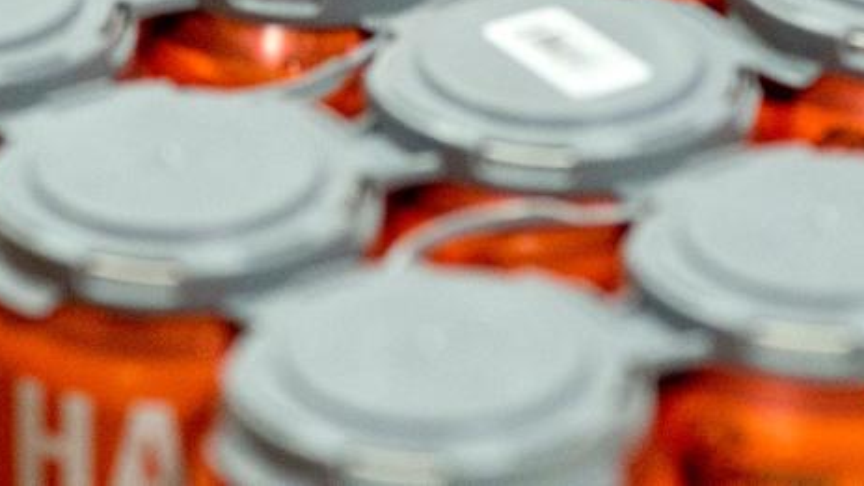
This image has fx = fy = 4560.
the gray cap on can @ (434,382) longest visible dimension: 2.4 inches
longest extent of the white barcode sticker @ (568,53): 1.1 inches
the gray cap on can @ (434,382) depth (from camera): 26.1 inches
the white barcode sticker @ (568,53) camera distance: 29.6 inches
